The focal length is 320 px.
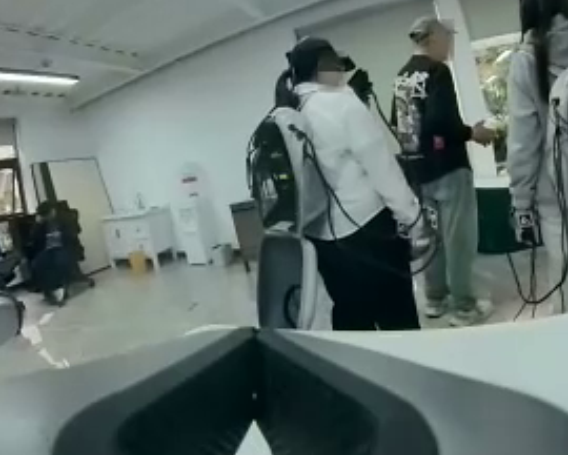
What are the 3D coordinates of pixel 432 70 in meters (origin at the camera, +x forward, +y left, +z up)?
(1.354, -0.732, 0.733)

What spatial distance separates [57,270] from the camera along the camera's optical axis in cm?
319.3

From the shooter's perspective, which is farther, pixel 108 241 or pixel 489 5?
pixel 108 241

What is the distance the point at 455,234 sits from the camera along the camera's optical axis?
5.024ft

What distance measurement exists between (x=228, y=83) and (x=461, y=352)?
11.339 ft

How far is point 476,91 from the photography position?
2.663m

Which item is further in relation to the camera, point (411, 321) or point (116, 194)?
point (116, 194)

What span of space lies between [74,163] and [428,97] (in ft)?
14.916

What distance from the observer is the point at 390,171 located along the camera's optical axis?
964 millimetres

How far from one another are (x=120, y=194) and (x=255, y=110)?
241.0cm

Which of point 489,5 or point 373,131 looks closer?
point 373,131

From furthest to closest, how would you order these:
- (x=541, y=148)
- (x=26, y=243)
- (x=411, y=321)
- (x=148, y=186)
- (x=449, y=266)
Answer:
(x=148, y=186), (x=26, y=243), (x=449, y=266), (x=411, y=321), (x=541, y=148)

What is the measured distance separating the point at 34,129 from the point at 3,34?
6.597ft

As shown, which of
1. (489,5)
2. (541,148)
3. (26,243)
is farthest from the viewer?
(26,243)

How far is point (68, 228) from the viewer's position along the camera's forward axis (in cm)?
332.0

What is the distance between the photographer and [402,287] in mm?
1112

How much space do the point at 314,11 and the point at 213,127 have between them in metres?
1.745

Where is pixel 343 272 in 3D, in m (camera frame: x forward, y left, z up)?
(1.105, -0.207, -0.158)

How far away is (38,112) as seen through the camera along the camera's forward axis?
3.658 m

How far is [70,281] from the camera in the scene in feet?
11.242

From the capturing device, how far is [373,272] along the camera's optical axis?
1077 millimetres

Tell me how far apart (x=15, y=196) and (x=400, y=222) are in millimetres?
4831

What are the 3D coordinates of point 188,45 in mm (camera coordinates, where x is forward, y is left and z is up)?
(3240, 1116, 2121)
